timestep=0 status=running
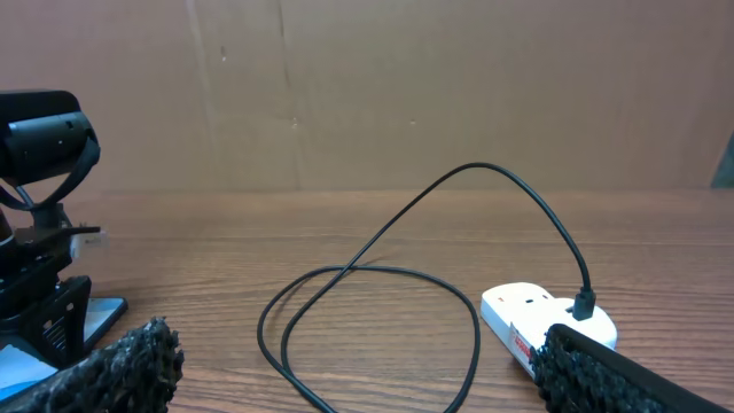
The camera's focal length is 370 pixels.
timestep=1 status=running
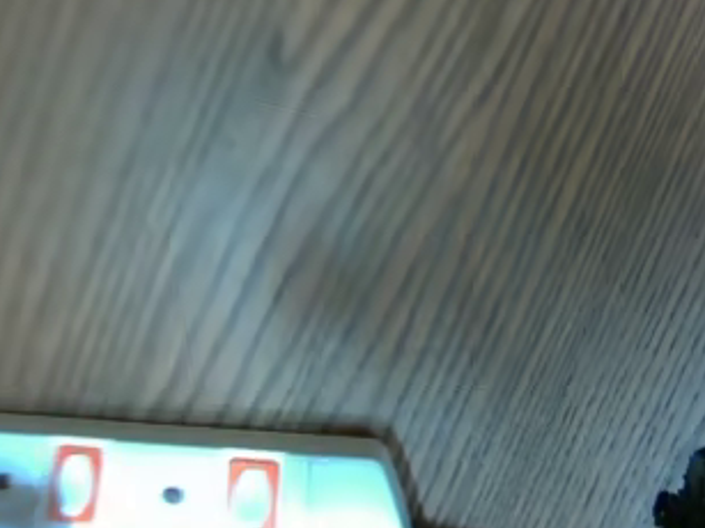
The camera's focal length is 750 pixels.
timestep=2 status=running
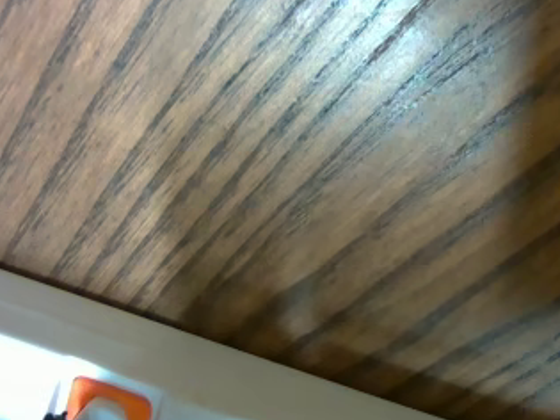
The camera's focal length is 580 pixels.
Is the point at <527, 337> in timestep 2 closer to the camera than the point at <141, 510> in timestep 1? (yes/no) yes
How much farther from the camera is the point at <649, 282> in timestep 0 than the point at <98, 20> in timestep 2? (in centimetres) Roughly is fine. 28 cm
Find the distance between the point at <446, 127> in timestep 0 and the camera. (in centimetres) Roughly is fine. 59 cm
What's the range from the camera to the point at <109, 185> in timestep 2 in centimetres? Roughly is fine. 11 cm
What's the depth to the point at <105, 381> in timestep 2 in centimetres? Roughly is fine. 10 cm
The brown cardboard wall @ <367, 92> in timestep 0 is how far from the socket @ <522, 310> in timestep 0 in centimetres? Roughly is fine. 40 cm
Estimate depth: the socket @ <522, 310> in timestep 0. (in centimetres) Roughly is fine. 29 cm
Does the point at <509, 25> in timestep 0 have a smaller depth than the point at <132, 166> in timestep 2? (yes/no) no
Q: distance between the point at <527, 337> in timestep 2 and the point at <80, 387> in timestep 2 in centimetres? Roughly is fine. 8 cm
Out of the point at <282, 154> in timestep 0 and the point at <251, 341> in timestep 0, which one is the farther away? the point at <282, 154> in timestep 0
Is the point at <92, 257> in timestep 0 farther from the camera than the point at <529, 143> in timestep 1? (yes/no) yes
